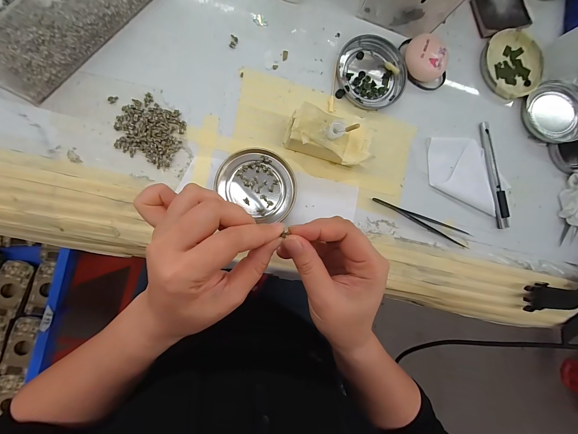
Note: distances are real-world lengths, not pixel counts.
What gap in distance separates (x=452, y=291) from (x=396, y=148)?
0.173 m

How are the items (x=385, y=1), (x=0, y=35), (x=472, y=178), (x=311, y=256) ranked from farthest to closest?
(x=472, y=178) → (x=385, y=1) → (x=0, y=35) → (x=311, y=256)

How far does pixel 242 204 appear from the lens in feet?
0.850

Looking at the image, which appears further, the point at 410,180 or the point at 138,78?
the point at 410,180

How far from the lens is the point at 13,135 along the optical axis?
0.233 meters

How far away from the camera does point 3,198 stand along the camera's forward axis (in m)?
0.224

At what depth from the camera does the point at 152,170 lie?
0.823 ft

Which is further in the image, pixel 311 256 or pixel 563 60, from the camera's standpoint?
pixel 563 60

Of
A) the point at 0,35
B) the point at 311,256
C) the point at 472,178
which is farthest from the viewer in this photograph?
the point at 472,178

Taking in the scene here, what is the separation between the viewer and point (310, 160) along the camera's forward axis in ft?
0.906

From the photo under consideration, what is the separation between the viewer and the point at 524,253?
1.025 ft

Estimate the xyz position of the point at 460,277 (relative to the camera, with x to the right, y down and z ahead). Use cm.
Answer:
(19.5, 6.8, 29.2)

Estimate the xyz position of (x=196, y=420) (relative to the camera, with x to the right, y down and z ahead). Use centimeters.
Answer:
(-6.4, 14.1, 17.9)

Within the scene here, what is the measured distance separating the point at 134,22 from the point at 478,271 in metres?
0.447

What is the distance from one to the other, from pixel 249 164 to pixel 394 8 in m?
0.228

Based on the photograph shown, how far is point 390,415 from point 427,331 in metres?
0.868

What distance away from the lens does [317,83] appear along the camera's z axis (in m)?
0.280

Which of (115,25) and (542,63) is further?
(542,63)

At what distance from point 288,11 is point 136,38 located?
0.521 ft

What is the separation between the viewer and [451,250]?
294 mm

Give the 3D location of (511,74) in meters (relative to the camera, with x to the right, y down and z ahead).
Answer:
(0.275, -0.177, 0.319)

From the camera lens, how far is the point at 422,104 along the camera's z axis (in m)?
0.301

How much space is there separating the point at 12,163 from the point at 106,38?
0.143 meters
